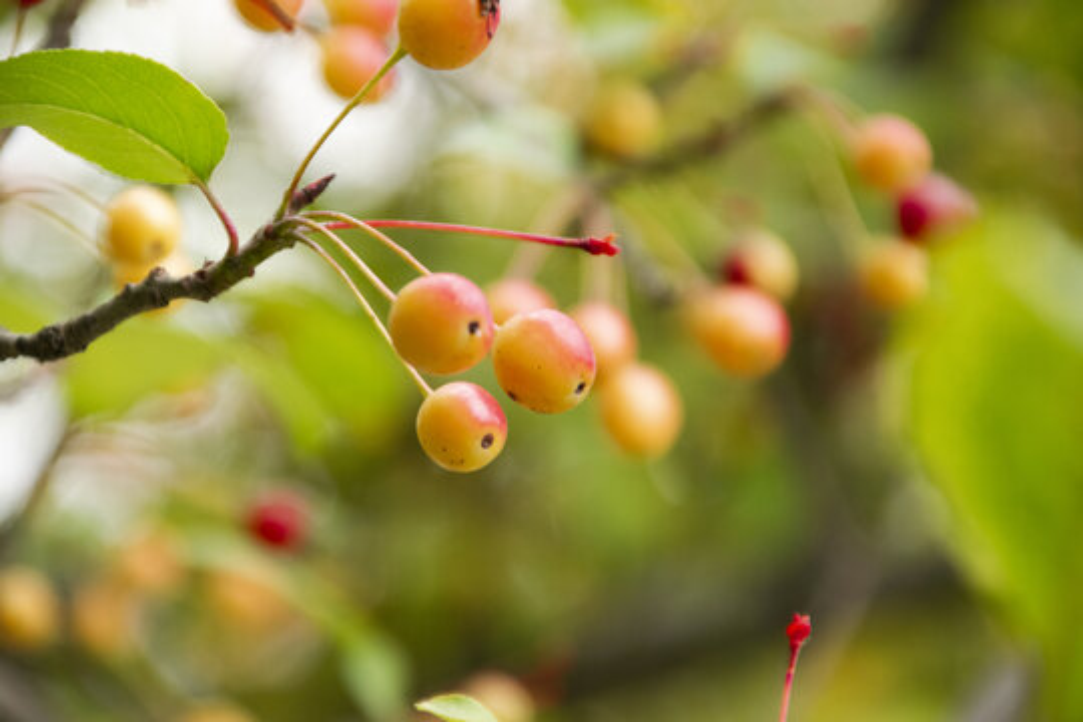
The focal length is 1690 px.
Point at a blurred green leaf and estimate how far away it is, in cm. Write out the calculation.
Pixel: (139, 366)
Endpoints: (69, 386), (221, 347)
Span in the image = √((221 - 69)² + (386 - 347)²) = 157 px
True span ≈ 2.3 cm
Distance = focal length · true span / span in the image = 1690 · 2.3 / 157 = 24.8 cm
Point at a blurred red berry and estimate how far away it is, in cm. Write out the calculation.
Pixel: (933, 207)
Endpoints: (899, 219), (971, 195)
Span in the image = √((971 - 899)² + (219 - 195)²) = 76 px
True span ≈ 1.1 cm
Distance = focal length · true span / span in the image = 1690 · 1.1 / 76 = 24.5 cm
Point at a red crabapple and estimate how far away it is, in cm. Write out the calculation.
Pixel: (544, 362)
Endpoints: (508, 321), (578, 402)
Span in the image = √((578 - 508)² + (402 - 321)²) = 107 px
True span ≈ 1.1 cm
Distance = focal length · true span / span in the image = 1690 · 1.1 / 107 = 17.4 cm
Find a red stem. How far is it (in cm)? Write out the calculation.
Pixel: (498, 233)
Endpoints: (327, 223), (618, 247)
Span in the image = √((618 - 327)² + (247 - 223)²) = 292 px
True span ≈ 2.8 cm
Distance = focal length · true span / span in the image = 1690 · 2.8 / 292 = 16.2 cm
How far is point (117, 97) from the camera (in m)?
0.168
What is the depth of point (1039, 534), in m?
0.262
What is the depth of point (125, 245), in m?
0.193
